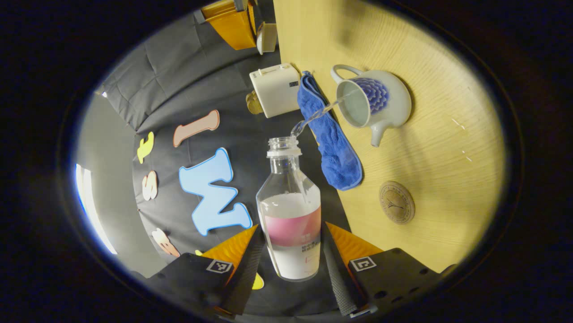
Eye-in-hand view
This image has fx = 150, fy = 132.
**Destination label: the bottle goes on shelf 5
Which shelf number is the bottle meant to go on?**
Shelf 5

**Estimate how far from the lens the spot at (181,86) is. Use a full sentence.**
The estimated depth of the spot at (181,86) from the camera is 444mm.

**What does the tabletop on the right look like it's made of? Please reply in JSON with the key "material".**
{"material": "wood"}

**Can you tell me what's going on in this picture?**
A gripper holds a clear bottle over a dark cloth and light wooden surface, with liquid streaming between the bottle's mouth and a white vessel, and colourful letter shapes and a blue cloth nearby.

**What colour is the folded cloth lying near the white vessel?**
Blue

